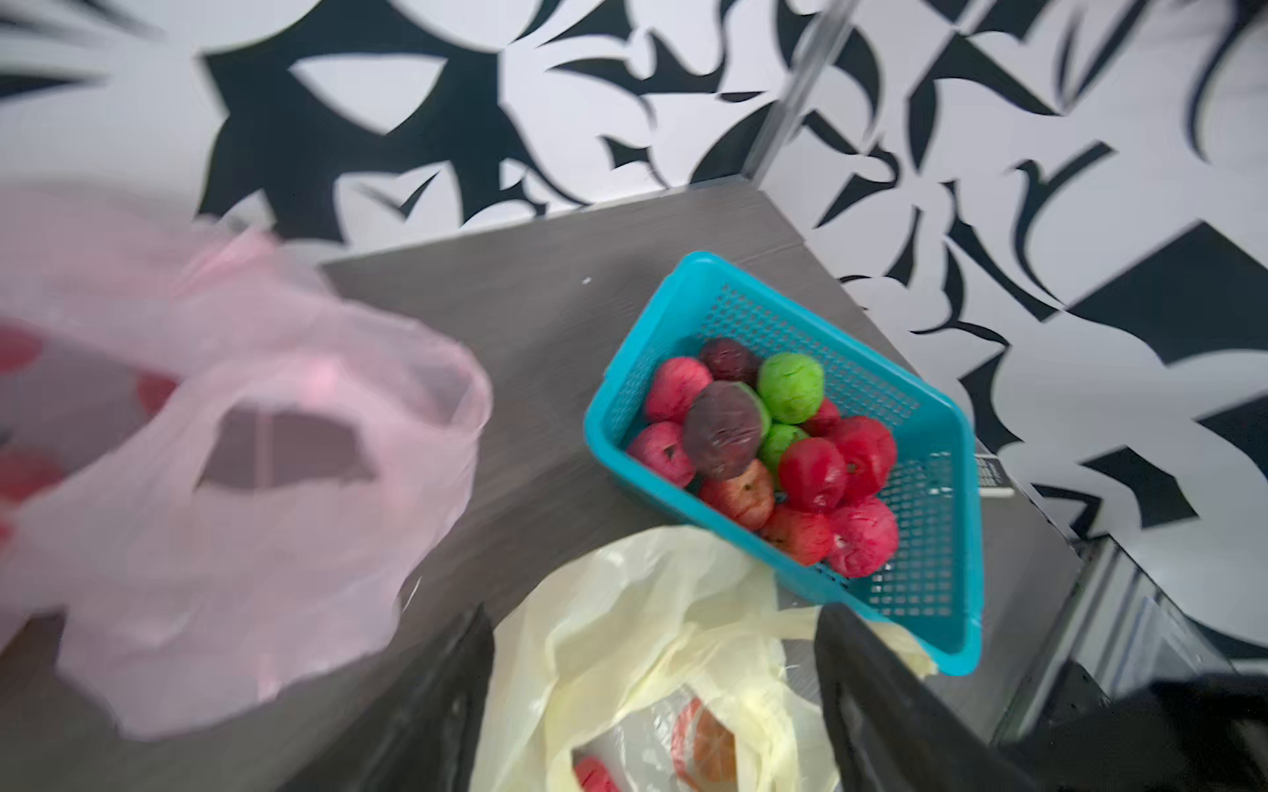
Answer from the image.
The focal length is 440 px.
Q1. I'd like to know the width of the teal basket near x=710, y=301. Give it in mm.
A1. Looks like 357 mm.

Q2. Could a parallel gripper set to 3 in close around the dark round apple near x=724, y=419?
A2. yes

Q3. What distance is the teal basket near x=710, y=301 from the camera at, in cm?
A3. Maybe 50.3 cm.

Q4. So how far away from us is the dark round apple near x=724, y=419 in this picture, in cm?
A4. It's roughly 36.8 cm from the lens.

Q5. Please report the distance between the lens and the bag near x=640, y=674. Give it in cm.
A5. That's 24.5 cm.

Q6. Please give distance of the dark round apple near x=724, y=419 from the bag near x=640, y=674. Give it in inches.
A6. 7.4 in or so.

